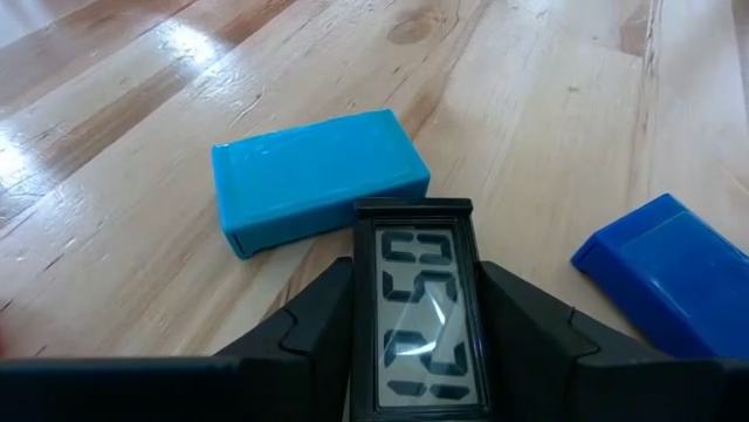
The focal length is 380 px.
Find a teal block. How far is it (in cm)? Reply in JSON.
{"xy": [316, 176], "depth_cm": 11.2}
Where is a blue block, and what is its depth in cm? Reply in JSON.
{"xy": [667, 276], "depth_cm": 9.9}
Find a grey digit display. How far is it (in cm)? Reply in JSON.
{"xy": [412, 292], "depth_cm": 9.7}
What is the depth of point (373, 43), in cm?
16.9
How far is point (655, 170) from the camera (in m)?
0.138
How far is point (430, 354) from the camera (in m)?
0.088
